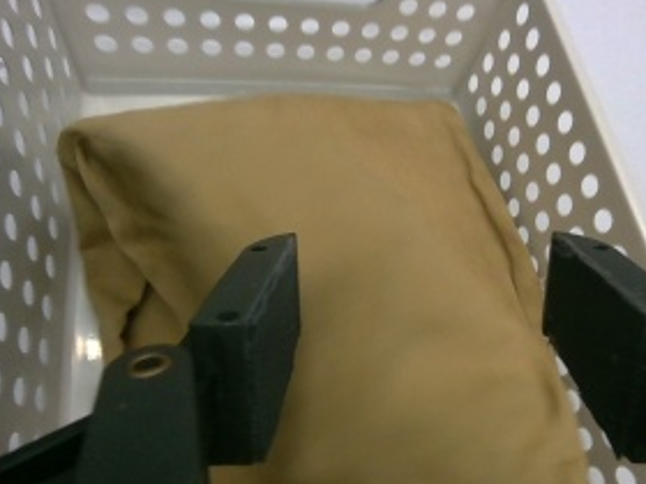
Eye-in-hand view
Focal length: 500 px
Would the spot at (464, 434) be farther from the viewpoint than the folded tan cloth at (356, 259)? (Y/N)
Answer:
N
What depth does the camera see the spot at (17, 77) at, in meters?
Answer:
0.180 m
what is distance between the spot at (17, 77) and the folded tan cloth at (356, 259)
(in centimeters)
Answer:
13.2 cm
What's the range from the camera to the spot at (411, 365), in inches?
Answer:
6.8 in
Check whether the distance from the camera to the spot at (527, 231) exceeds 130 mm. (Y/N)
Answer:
Y
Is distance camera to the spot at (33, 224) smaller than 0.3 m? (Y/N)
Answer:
Y
